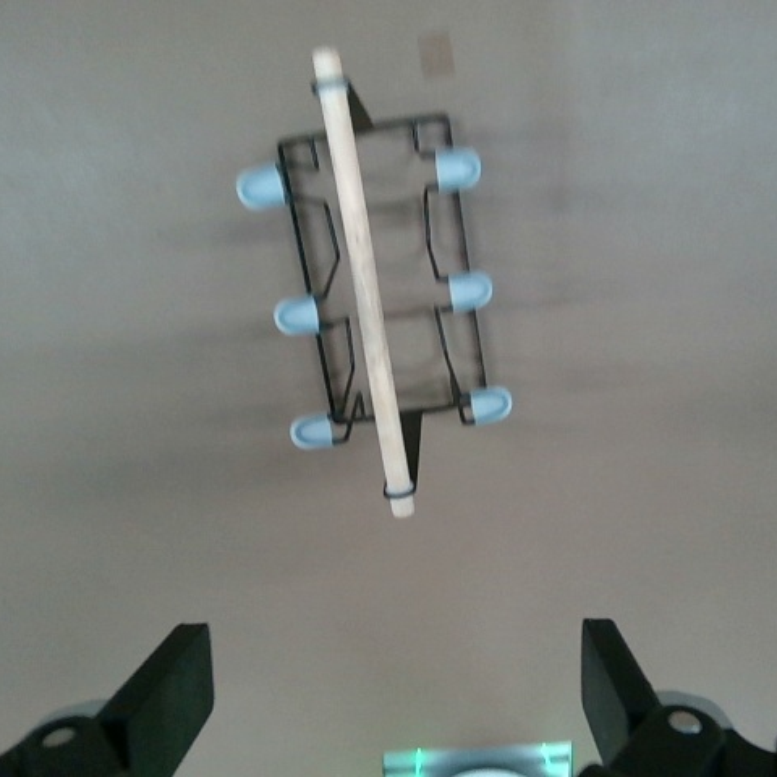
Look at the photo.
required lateral move for the wooden stick at 365,275:
left
depth of the wooden stick at 365,275 (mm):
331
Camera frame vertical offset sign from the gripper's centerline for the wooden stick at 365,275:
up
